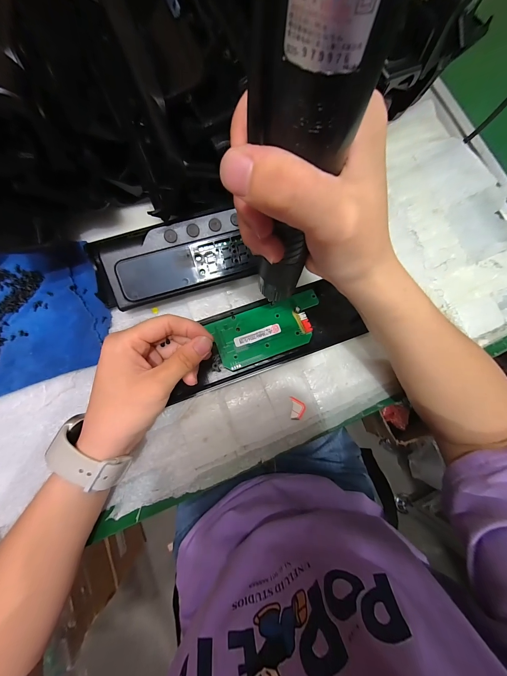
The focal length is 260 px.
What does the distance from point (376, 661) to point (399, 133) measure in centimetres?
50.0

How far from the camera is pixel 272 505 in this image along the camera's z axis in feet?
1.100

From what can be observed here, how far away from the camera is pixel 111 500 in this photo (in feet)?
0.796

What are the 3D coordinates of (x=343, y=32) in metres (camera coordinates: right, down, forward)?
(0.022, -0.075, 0.063)

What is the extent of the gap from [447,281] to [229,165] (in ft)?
1.006

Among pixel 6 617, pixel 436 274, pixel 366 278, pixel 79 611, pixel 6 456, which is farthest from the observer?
pixel 79 611

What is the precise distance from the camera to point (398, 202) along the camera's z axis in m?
0.314

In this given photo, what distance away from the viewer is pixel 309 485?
0.359 metres

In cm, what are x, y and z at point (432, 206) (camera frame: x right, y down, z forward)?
(21.7, -15.9, 31.1)

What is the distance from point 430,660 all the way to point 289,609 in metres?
0.099

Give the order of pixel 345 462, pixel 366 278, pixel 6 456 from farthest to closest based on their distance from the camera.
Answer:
1. pixel 345 462
2. pixel 6 456
3. pixel 366 278

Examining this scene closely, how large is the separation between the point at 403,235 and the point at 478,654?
34.8 cm

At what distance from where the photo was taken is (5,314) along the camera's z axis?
0.849ft

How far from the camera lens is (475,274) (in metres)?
0.299

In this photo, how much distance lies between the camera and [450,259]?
29.8cm

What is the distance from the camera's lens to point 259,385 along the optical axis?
0.865ft

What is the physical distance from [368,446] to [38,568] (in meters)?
1.110

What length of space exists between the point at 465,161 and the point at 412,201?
8.3 cm

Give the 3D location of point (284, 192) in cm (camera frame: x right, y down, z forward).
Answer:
(1.1, -5.3, 9.4)

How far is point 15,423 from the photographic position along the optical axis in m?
0.245

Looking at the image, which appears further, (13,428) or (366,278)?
(13,428)

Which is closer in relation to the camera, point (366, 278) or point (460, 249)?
point (366, 278)

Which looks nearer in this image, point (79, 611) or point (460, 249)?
point (460, 249)
